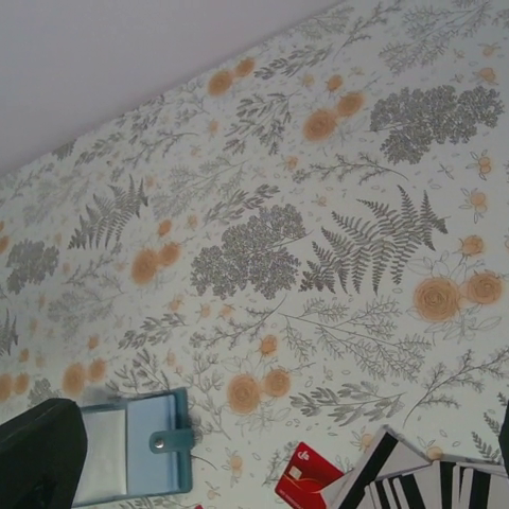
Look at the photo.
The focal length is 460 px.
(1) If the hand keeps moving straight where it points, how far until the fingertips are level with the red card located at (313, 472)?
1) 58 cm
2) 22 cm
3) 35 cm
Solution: 2)
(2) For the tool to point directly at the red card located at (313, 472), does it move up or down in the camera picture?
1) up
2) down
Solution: 2)
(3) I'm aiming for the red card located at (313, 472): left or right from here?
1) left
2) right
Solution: 2)
